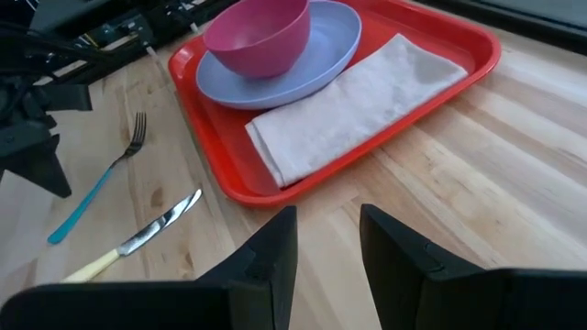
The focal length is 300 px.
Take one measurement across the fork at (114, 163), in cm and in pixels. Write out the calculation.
True size: about 20.5 cm
Opposite edges: (58, 242), (146, 120)
Size in pixels = sqrt((146 - 58)^2 + (242 - 120)^2) = 150 px
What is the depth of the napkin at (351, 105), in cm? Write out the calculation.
True size: about 23.1 cm
Opposite edges: (261, 158), (436, 56)
Size in pixels = sqrt((436 - 261)^2 + (158 - 56)^2) = 203 px
Depth = focal length * true size / size in pixels = 300 * 23.1 / 203 = 34.1 cm
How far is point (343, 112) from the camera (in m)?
0.344
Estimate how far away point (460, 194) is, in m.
0.256
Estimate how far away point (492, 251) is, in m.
0.221
